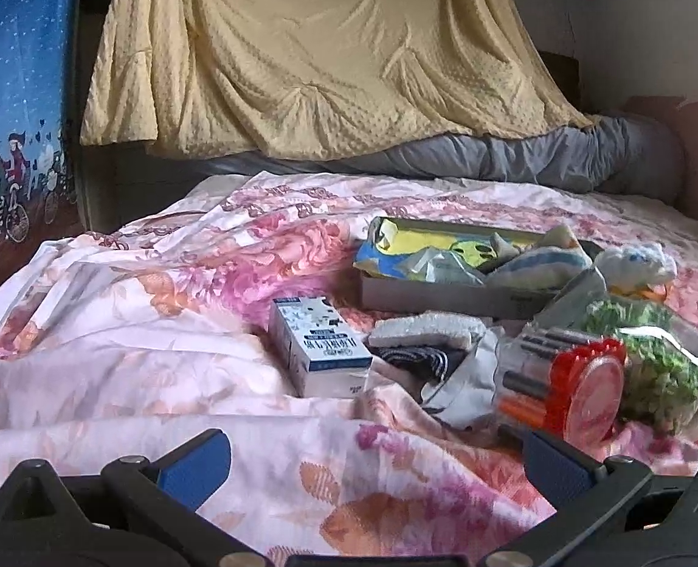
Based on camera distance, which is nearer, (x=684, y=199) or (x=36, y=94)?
(x=36, y=94)

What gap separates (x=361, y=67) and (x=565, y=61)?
1068 mm

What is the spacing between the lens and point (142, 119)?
1158 millimetres

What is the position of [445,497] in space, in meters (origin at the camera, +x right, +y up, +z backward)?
(0.041, -0.091, -0.176)

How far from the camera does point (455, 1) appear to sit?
145.1 cm

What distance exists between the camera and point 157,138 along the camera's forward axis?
4.045ft

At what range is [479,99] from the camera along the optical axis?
127.8 centimetres

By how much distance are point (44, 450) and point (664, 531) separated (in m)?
0.23

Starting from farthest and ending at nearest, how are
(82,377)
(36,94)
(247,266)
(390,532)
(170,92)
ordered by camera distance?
(170,92) > (36,94) > (247,266) > (82,377) > (390,532)

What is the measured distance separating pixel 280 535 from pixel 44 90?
1.28 meters

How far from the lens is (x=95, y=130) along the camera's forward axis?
110.7cm

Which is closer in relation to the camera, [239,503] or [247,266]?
[239,503]

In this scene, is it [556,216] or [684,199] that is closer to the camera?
[556,216]

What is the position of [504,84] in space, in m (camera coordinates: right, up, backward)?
(0.477, 0.638, -1.282)

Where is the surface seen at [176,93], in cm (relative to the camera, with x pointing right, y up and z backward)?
(-51.5, 57.1, -120.6)

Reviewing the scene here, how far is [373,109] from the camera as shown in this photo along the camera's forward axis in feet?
4.14

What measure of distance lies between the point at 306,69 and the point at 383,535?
138.6cm

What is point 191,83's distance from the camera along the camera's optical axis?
1247mm

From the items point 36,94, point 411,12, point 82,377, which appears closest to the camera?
point 82,377

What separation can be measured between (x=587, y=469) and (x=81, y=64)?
155.9cm

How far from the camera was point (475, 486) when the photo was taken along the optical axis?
0.590 ft

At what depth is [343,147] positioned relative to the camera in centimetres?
124.5

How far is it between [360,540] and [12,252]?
3.614ft
